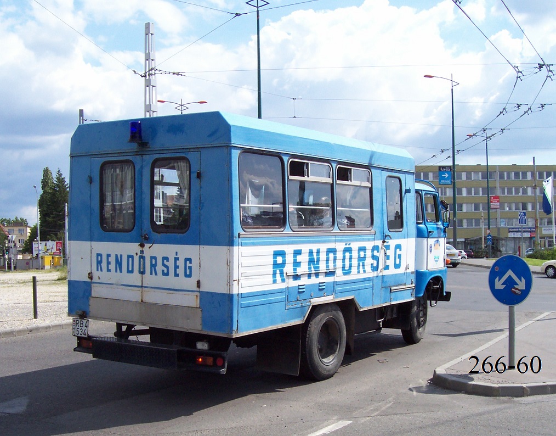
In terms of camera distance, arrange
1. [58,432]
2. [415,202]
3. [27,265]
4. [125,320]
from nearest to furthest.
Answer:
[58,432], [125,320], [415,202], [27,265]

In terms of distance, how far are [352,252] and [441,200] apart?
4004mm

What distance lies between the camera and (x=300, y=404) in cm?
650

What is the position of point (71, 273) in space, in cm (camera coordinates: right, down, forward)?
(-253, 68, 727)

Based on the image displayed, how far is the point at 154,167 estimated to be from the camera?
671cm

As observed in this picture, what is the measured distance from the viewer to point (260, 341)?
23.4ft

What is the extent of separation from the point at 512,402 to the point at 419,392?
103 cm

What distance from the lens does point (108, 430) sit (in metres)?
5.60

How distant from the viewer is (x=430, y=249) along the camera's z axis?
10516 mm

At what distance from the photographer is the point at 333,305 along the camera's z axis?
770 centimetres

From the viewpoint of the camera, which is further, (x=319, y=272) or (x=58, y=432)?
(x=319, y=272)

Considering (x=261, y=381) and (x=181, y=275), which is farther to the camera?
(x=261, y=381)

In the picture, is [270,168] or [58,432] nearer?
[58,432]

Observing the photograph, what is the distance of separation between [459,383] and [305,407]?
198cm

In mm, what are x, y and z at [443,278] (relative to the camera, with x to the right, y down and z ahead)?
(3114, 1138, 11156)

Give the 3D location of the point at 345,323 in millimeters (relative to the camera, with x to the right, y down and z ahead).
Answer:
(933, 1454, 8188)

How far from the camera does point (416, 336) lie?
1023 centimetres

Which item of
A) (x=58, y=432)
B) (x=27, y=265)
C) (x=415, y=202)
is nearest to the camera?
(x=58, y=432)

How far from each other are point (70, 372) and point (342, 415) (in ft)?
13.4

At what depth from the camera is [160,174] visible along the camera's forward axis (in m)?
6.66

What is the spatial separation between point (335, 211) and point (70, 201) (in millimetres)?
3367

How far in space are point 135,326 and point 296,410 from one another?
2537 mm

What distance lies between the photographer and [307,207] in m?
7.34
